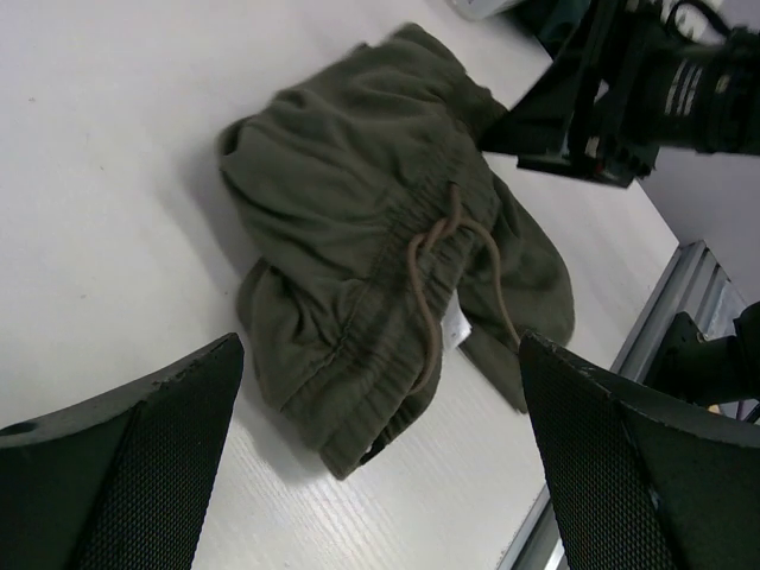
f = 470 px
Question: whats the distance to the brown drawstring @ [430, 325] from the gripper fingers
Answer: Roughly 10 cm.

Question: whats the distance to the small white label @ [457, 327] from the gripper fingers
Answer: Roughly 16 cm.

